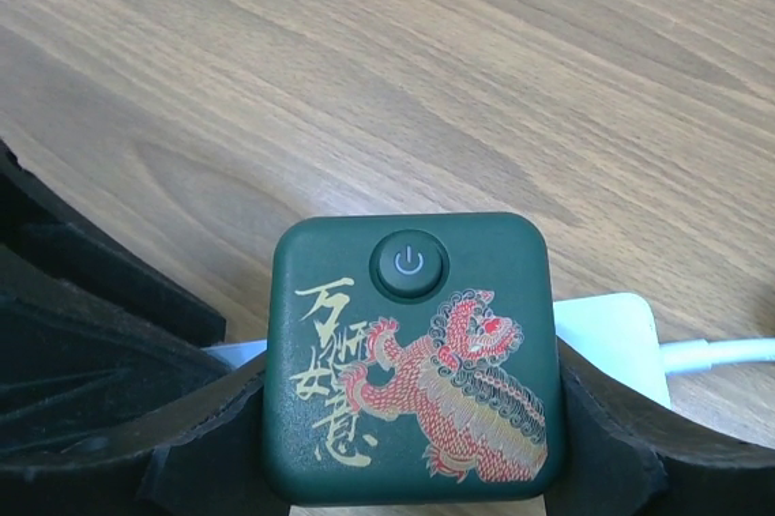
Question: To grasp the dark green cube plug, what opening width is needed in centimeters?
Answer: 5.5cm

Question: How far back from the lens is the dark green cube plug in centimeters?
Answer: 9.9cm

